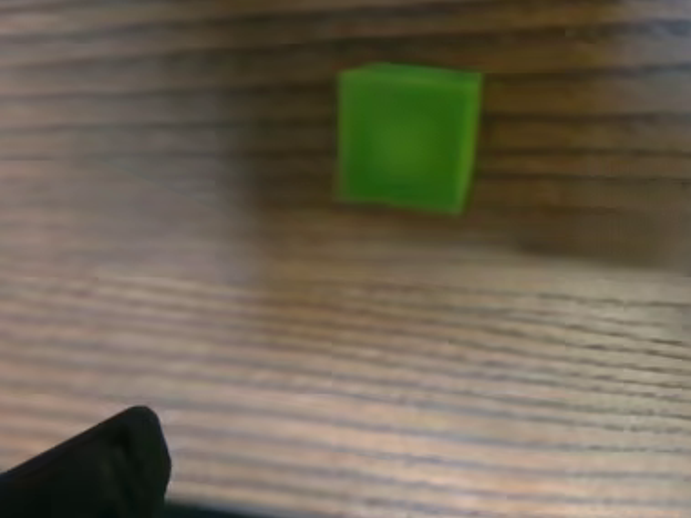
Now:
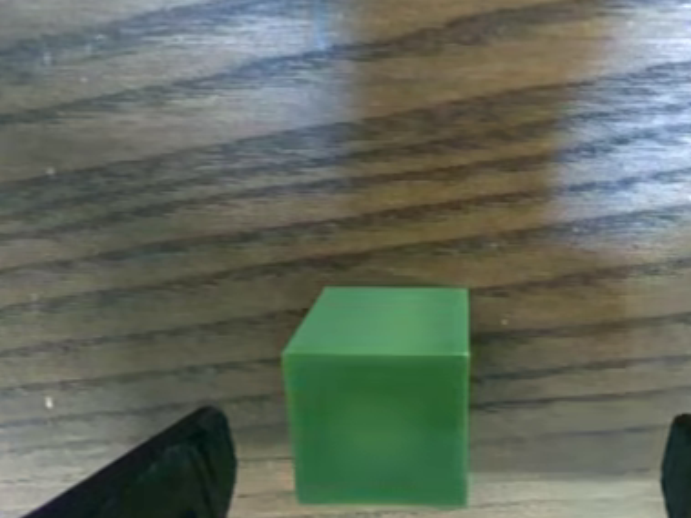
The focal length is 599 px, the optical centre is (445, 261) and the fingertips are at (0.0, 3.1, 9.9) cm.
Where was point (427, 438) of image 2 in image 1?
[437, 154]
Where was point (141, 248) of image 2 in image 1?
[241, 18]
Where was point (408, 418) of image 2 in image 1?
[424, 136]
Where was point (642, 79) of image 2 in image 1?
out of view
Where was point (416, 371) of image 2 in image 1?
[434, 96]
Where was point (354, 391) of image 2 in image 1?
[389, 110]
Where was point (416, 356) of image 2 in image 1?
[434, 85]
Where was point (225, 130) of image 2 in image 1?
out of view
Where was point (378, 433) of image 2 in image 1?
[402, 146]
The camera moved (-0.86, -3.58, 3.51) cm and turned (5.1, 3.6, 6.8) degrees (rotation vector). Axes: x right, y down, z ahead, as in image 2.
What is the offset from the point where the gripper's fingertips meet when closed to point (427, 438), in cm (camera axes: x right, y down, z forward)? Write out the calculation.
In image 1: (437, 154)
Lens distortion: small
Without the rotation = (437, 154) rotated by (-5.1, -3.6, -6.8) degrees = (390, 212)
Shift in y = 212 − 438 = -226 px
Pixels from centre = 212 − 261 = -49 px
Depth = (focal length × move down − pixels from centre × move ahead) / shift = (599 × (-3.58) − (-49) × 3.51) / (-226) = (-2144.42 − (-171.99)) / (-226) = -1972.43 / (-226) = 8.7 cm
Right of the camera = (x − centre x) × depth / focal length = (427 − 445) × 8.7 / 599 = -0.3 cm
Down from the camera = (y − centre y) × depth / focal length = (438 − 261) × 8.7 / 599 = 2.6 cm
From the fingertips = (right, down, depth) − fingertips = (-0.3, 2.6, 8.7) − (0.0, 3.1, 9.9) = (-0.3, -0.5, -1.2) cm
If I closed now, would that point be between the fingertips? yes
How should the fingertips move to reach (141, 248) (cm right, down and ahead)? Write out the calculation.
In image 1: (241, 18)
Lens distortion: small
Without the rotation = (241, 18) rotated by (-5.1, -3.6, -6.8) degrees = (181, 100)
Shift in y = 100 − 248 = -148 px
Pixels from centre = 100 − 261 = -161 px
Depth = (focal length × move down − pixels from centre × move ahead) / shift = (599 × (-3.58) − (-161) × 3.51) / (-148) = (-2144.42 − (-565.11)) / (-148) = -1579.31 / (-148) = 10.7 cm
Right of the camera = (x − centre x) × depth / focal length = (141 − 445) × 10.7 / 599 = -5.4 cm
Down from the camera = (y − centre y) × depth / focal length = (248 − 261) × 10.7 / 599 = -0.2 cm
From the fingertips = (right, down, depth) − fingertips = (-5.4, -0.2, 10.7) − (0.0, 3.1, 9.9) = (-5.4, -3.3, 0.8) cm
If I closed now, would that point be between the fingertips? no
